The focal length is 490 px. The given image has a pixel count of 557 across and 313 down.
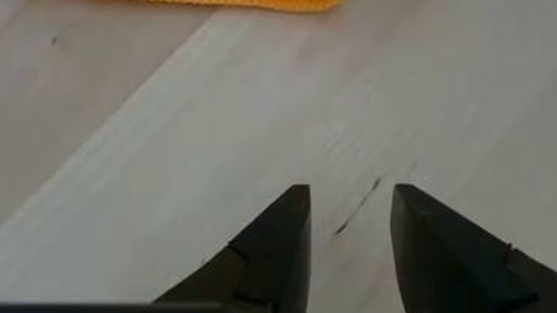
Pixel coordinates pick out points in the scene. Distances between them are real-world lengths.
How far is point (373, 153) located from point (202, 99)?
52 mm

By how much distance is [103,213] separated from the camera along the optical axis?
140 millimetres

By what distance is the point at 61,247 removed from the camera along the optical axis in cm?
13.9

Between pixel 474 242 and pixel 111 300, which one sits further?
pixel 111 300

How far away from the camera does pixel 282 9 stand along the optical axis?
14.8 cm

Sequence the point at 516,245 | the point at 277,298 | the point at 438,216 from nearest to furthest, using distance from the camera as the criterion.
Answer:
1. the point at 277,298
2. the point at 438,216
3. the point at 516,245

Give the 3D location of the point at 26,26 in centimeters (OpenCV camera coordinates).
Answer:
(-7.6, -3.9, 14.9)

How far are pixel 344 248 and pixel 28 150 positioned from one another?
0.094 m

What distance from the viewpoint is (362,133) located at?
0.141 metres

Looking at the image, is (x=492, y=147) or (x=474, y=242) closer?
(x=474, y=242)

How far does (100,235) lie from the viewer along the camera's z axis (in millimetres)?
139

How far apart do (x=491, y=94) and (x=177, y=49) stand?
9.5 centimetres

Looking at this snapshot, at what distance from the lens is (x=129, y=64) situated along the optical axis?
0.482ft

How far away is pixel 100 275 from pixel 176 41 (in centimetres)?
7.0

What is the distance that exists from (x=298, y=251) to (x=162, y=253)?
0.224ft

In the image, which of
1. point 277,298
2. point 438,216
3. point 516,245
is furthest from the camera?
point 516,245

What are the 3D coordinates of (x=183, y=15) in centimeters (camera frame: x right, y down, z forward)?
(-2.9, -4.3, 14.9)

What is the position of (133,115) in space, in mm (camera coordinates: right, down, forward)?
(-42, -12, 145)

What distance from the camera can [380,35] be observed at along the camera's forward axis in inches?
5.75

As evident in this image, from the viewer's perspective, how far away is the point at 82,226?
0.458 ft

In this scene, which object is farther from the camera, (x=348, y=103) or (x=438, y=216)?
(x=348, y=103)

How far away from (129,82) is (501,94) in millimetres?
111

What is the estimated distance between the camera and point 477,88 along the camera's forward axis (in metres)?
0.143
